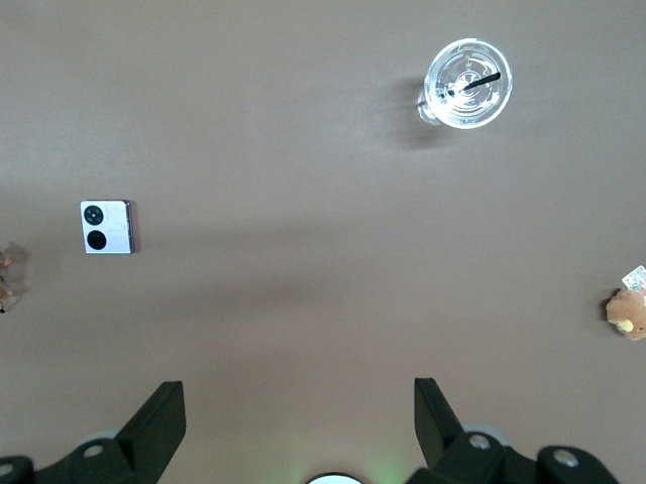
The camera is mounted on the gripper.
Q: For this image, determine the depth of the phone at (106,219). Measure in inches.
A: About 24.0 in
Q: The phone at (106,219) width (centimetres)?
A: About 7.9 cm
